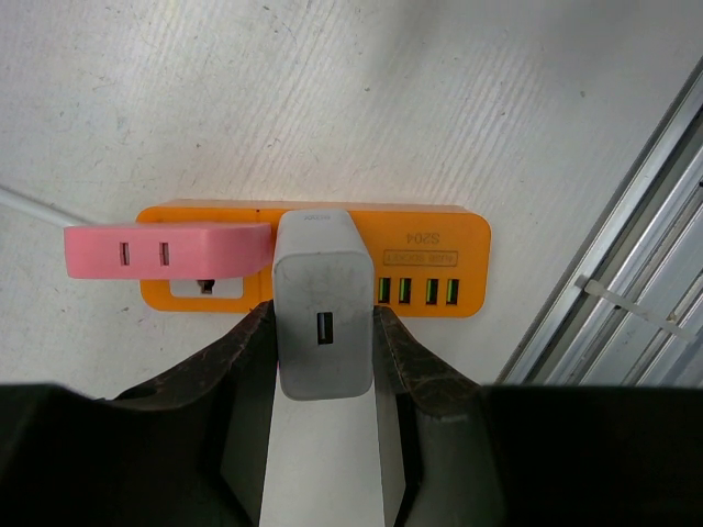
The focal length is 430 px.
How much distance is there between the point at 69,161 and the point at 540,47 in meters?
0.24

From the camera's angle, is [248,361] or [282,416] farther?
[282,416]

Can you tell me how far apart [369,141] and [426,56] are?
47mm

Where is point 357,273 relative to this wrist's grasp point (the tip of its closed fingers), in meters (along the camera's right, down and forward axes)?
(0.010, -0.015, -0.014)

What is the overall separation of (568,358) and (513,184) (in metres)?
0.11

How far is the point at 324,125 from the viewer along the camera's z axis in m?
0.21

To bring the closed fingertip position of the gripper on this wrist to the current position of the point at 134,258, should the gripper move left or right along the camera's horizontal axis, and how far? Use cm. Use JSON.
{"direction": "left", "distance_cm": 6.1}

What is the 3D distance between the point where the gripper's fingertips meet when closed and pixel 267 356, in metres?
0.04

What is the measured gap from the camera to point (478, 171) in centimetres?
21.5

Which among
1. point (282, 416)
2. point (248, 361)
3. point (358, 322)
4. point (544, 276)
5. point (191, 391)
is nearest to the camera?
point (191, 391)

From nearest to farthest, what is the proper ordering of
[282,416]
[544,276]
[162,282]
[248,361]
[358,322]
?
[248,361]
[358,322]
[162,282]
[544,276]
[282,416]

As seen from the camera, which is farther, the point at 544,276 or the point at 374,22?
the point at 544,276

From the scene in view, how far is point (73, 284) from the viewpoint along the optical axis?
229 mm

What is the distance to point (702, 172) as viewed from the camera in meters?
0.22

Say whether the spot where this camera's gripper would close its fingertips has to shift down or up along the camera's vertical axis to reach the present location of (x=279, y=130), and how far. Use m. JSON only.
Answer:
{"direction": "up", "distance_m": 0.084}

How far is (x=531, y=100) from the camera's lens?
207 mm

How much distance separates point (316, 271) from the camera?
5.27 inches

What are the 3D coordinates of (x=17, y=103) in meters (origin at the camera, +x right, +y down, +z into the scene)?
(-0.159, -0.080, 0.208)

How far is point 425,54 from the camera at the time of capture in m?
0.20

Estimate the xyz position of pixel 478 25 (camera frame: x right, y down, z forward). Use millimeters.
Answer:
(63, -113, 199)

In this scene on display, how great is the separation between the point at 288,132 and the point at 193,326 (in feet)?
0.38

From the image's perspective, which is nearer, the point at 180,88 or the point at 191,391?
the point at 191,391

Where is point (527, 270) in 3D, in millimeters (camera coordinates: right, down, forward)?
(98, 2, 227)

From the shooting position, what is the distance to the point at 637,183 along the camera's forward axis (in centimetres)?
21.8

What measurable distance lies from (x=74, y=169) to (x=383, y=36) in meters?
0.17

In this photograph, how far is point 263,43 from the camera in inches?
7.91
